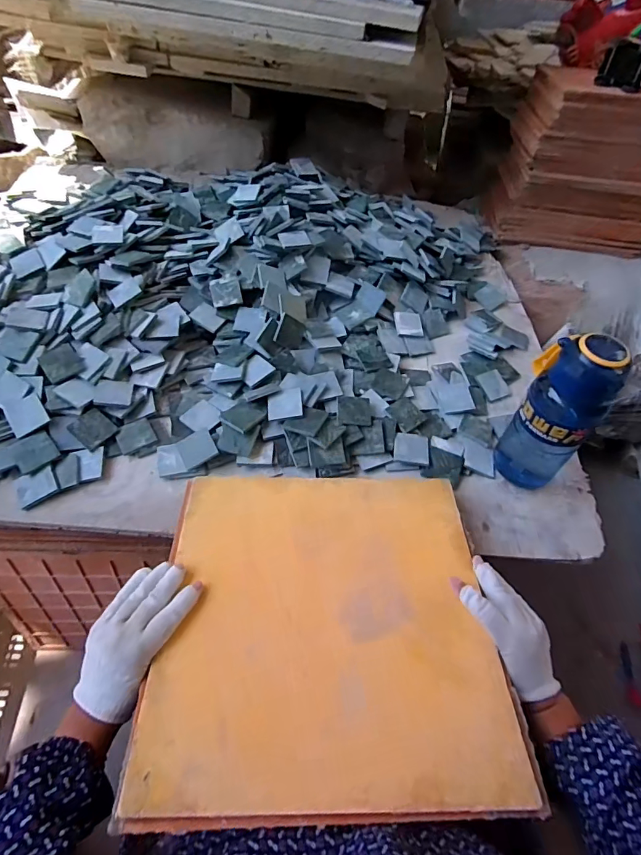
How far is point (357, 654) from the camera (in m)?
0.439
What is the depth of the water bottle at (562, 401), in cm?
57.0
